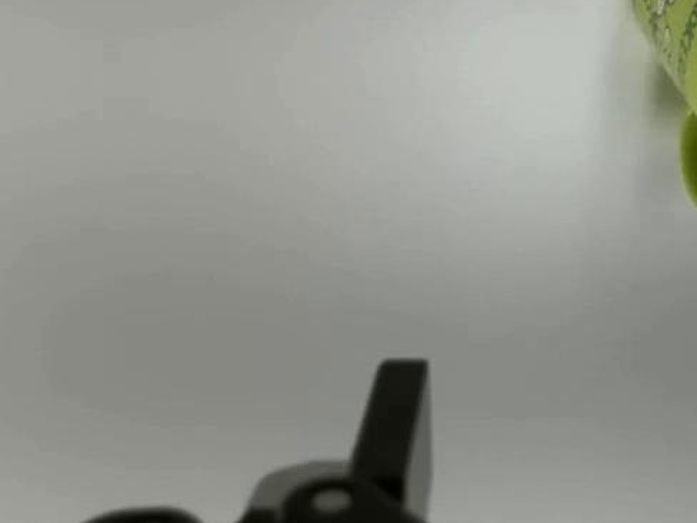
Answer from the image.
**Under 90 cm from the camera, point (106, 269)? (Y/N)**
Y.

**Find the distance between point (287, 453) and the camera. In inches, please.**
22.0

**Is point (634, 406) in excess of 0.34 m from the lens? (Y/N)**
Y.

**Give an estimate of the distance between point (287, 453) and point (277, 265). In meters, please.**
0.116

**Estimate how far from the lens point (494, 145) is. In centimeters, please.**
46.5

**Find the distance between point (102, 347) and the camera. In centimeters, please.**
51.9

